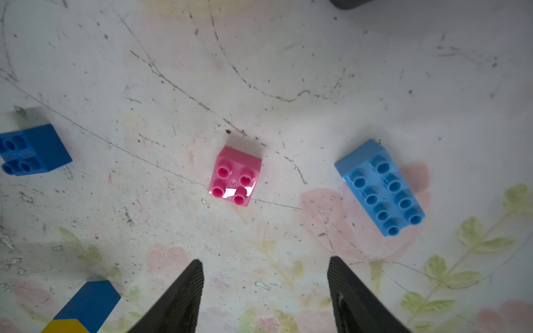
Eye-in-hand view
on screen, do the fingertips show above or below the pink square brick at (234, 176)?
below
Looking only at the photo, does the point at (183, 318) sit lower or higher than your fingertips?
lower
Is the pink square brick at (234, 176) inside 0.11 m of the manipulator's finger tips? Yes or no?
yes
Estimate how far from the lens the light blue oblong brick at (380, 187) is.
0.129 m
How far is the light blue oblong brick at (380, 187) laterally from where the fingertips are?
0.080 m right
